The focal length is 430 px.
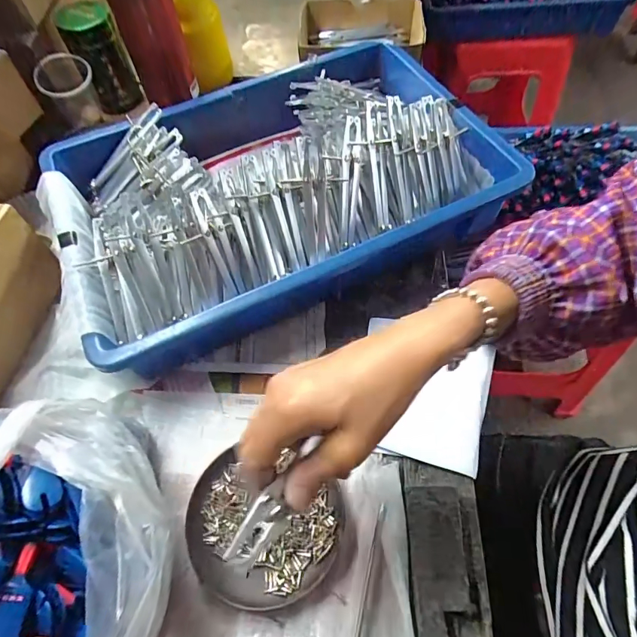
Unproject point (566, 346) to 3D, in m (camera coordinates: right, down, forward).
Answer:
(0.169, 0.019, 0.292)

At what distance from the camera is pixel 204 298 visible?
15.21 inches

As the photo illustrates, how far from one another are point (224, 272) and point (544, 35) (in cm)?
91.2

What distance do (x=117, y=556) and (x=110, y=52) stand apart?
1.785 ft

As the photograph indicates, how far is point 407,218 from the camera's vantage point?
1.388 feet

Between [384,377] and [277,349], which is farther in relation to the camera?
[277,349]

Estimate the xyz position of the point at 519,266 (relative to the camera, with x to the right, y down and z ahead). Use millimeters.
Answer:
(127, -33, 270)

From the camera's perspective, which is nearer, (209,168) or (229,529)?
(229,529)

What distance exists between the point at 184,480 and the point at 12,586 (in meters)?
0.132

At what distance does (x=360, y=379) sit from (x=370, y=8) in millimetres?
581

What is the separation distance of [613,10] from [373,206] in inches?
37.95

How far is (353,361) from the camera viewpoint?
241 millimetres

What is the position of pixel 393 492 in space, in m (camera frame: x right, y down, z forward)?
(0.059, 0.138, 0.340)

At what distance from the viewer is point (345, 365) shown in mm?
241

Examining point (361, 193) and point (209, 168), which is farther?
point (209, 168)

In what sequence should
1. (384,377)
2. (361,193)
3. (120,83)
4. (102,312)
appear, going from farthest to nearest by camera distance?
(120,83), (361,193), (102,312), (384,377)

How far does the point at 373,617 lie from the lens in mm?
306

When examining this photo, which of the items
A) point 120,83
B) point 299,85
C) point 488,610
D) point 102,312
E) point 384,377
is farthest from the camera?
point 120,83

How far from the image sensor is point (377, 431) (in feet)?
0.750

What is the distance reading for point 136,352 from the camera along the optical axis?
33.3 centimetres

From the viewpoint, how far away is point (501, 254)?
0.975 feet

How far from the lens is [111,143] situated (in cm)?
44.4

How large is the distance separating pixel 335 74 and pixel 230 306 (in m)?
0.346
